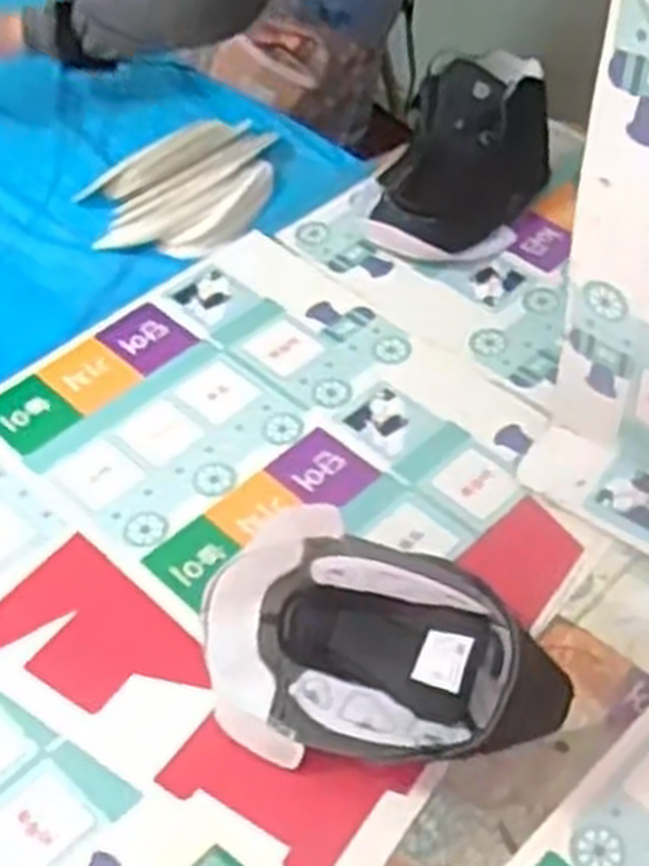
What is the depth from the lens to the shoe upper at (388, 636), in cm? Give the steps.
Opposite edges: (208, 677), (570, 680)
Physical size across the line of sight ~ 27.2 cm
Size in the image = sqrt((570 - 208)**2 + (680 - 677)**2) = 362 px
Focal length ~ 1180 px
Depth = focal length * physical size / size in the image = 1180 * 27.2 / 362 = 88.7 cm
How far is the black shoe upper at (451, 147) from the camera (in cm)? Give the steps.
Opposite edges: (515, 54), (424, 261)
Physical size across the line of sight ~ 25.1 cm
Size in the image = sqrt((515 - 424)**2 + (261 - 54)**2) = 226 px
Depth = focal length * physical size / size in the image = 1180 * 25.1 / 226 = 131.1 cm
